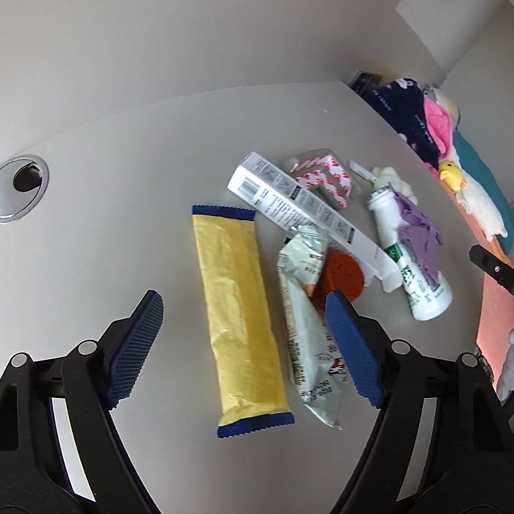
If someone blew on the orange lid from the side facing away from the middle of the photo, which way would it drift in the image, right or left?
left

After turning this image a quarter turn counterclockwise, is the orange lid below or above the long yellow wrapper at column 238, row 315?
above

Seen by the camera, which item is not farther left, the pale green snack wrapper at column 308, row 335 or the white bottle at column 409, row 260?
the white bottle

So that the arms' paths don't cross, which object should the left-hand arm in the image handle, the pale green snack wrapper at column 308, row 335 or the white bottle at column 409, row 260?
the pale green snack wrapper

